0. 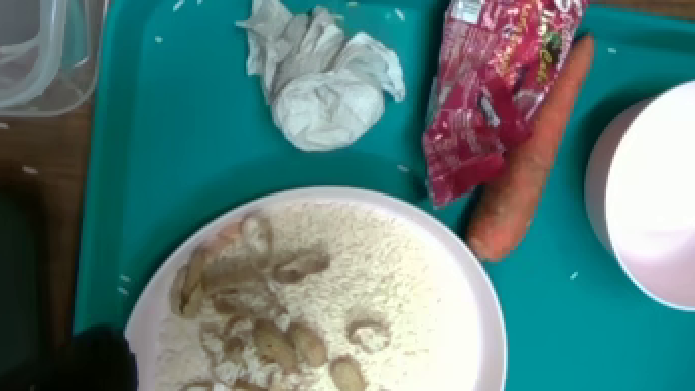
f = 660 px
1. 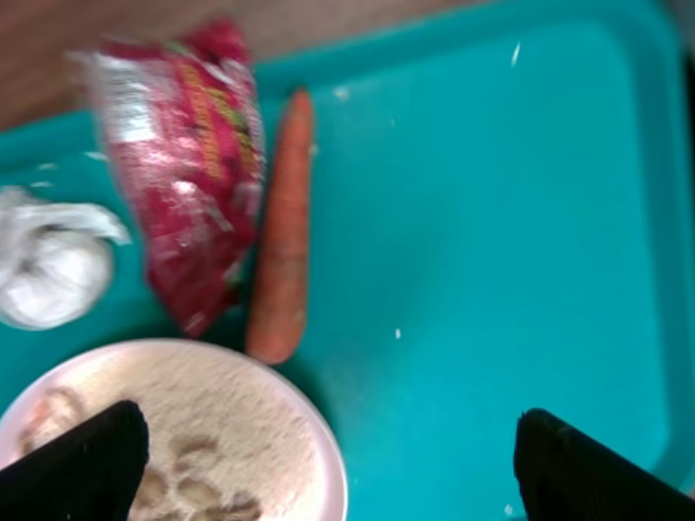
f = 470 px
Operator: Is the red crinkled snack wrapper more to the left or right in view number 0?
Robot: right
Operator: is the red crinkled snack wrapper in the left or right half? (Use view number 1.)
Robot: left
